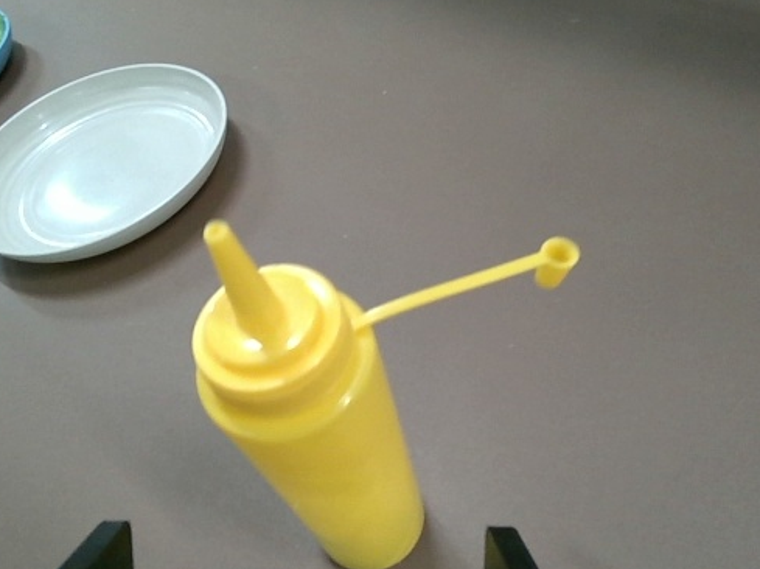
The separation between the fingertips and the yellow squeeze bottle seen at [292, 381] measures 0.055 meters.
